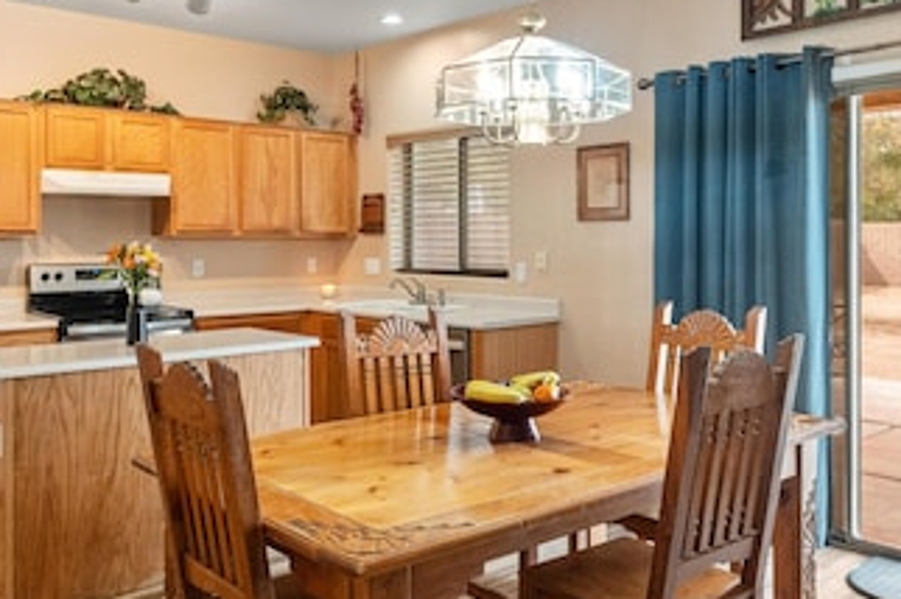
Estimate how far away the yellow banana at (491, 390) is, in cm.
243.4
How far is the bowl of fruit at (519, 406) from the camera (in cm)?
244.2
